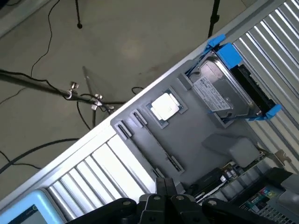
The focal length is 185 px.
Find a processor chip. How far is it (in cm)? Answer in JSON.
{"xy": [164, 106], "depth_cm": 34.5}
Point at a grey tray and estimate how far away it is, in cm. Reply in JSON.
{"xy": [196, 135], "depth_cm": 35.6}
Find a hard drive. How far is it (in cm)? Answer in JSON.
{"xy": [219, 89], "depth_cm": 25.1}
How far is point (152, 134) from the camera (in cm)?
34.7
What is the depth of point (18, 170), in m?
1.220
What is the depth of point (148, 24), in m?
1.269
